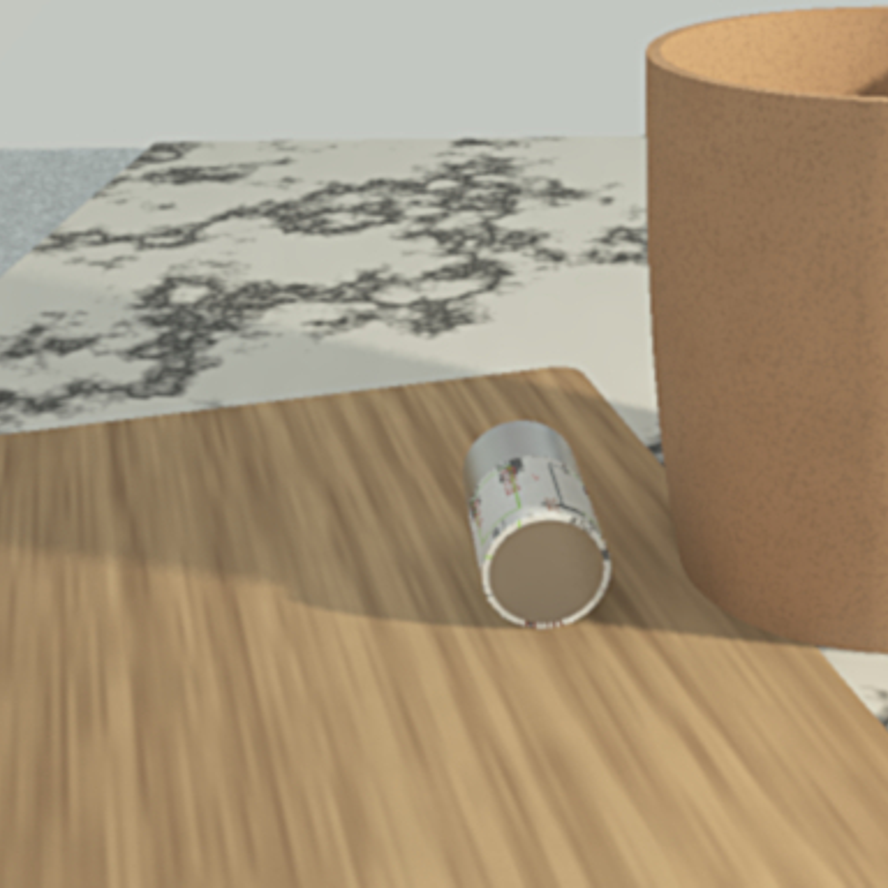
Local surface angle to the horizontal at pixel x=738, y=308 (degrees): 88
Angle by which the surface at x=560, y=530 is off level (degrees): 89
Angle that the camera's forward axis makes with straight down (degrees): 66
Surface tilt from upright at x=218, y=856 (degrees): 90
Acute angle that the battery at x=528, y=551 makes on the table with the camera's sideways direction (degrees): 86
